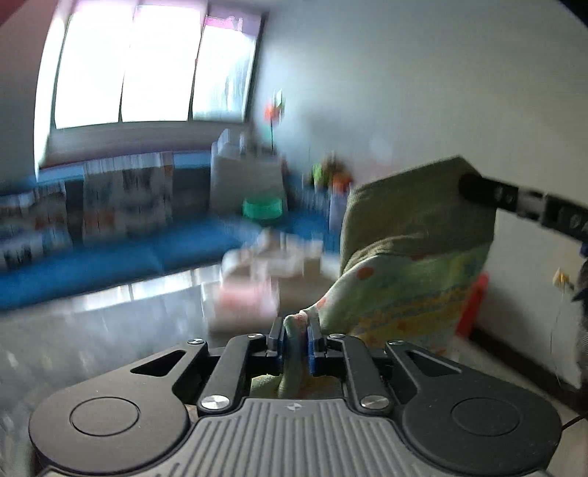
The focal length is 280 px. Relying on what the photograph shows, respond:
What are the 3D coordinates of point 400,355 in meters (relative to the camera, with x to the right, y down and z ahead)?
(0.035, 0.033, 0.084)

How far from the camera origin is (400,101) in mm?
1466

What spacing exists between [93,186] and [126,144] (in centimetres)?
86.3

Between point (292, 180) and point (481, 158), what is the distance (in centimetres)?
144.1

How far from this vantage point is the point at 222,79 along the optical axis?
2.327 meters

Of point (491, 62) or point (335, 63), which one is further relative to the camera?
point (335, 63)

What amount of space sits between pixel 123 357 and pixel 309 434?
386mm

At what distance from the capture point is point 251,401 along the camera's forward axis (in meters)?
0.061

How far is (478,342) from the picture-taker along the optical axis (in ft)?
4.466

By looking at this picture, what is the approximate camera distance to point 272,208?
1.778 meters

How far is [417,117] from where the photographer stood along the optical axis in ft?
4.626

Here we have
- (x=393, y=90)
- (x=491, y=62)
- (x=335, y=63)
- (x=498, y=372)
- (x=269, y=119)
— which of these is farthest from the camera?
(x=269, y=119)

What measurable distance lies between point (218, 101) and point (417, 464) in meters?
3.025

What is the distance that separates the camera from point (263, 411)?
0.188 feet

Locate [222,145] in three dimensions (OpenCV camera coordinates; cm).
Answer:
(-55.7, -84.7, 188.9)

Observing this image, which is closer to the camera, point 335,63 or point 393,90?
point 393,90

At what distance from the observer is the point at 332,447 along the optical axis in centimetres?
4.5
